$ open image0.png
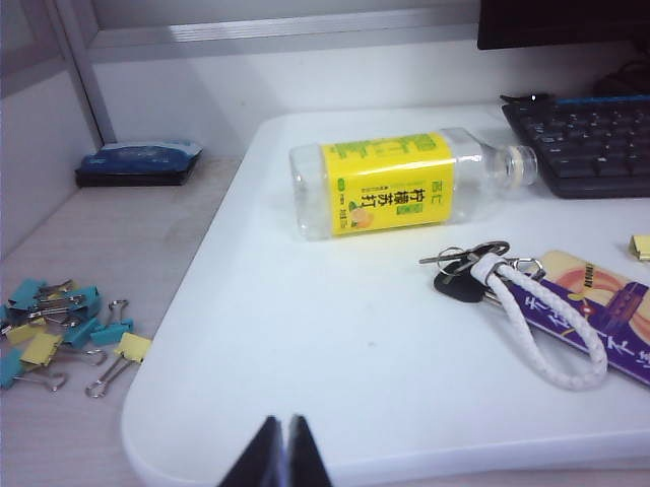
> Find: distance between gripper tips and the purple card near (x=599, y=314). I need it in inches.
8.0 inches
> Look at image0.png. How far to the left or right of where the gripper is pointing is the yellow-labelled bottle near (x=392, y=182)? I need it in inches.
1.8 inches right
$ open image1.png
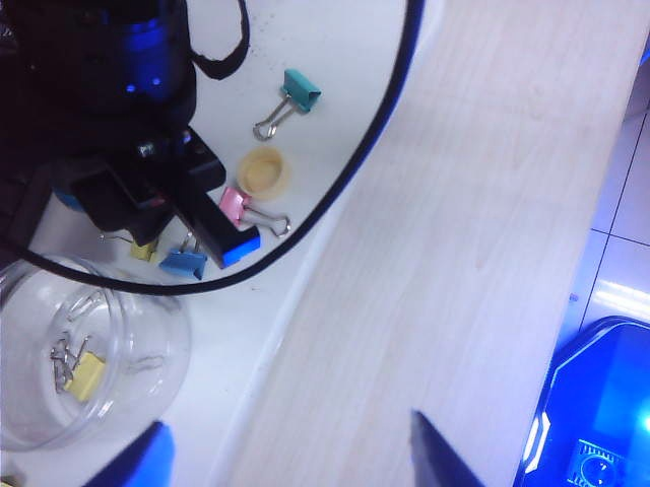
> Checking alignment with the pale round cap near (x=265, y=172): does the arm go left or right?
left
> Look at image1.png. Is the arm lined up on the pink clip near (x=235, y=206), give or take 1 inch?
no
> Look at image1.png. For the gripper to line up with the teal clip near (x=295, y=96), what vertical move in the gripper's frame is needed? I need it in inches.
0.7 inches up
